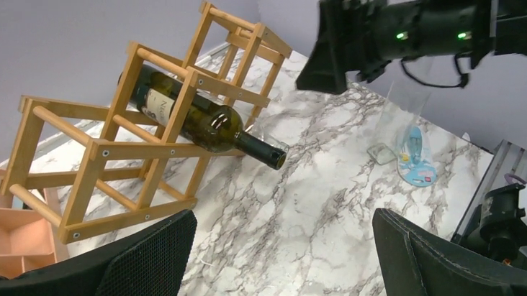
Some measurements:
sideways offset of the bottle from fingertips	left 11.4 centimetres
the wine rack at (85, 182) left-right offset from the jaws	left 22.7 centimetres
end effector to the wine rack axial	13.4 centimetres
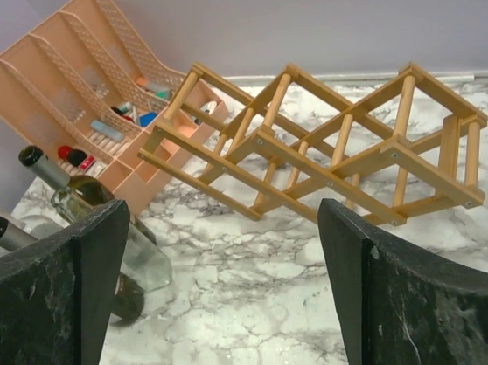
sideways offset of the bottle at (80, 185) from fingertips	left 21.9 centimetres
end effector to the bottle at (80, 185) axial	23.4 centimetres
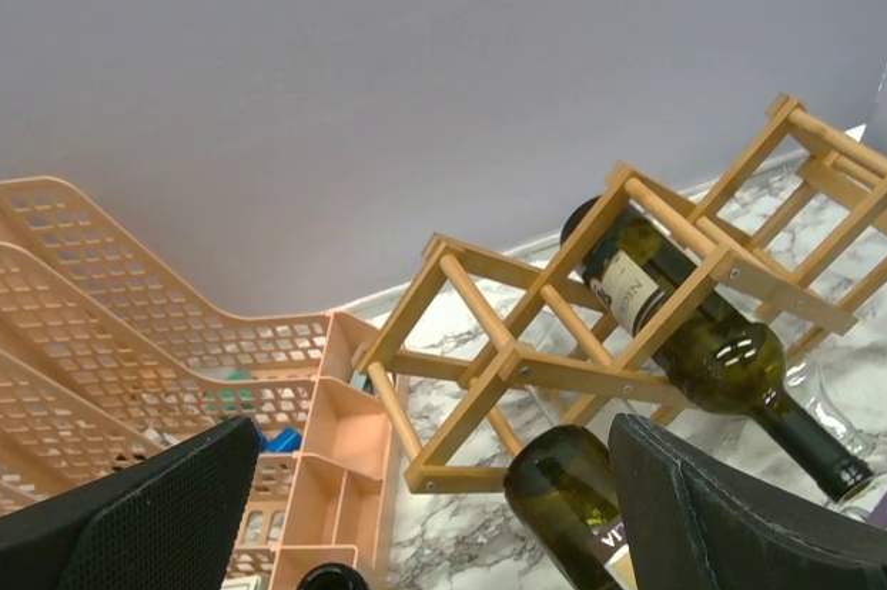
sideways offset of the wine rack at (886, 191) from fingertips	right 29.8 centimetres
end effector to the wine rack at (886, 191) axial	26.6 centimetres
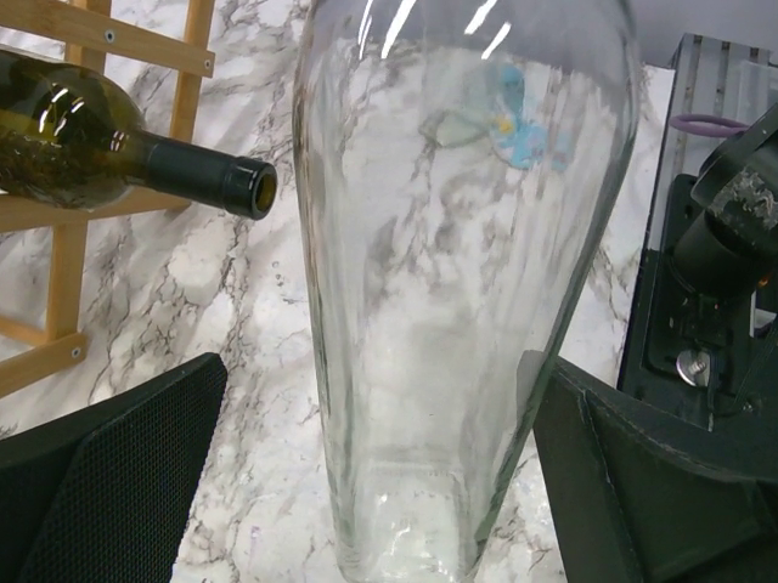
sideways offset of the bottle at (34, 124) from fingertips	left 16.6 centimetres
end effector to the bottle at (34, 124) axial	14.4 centimetres
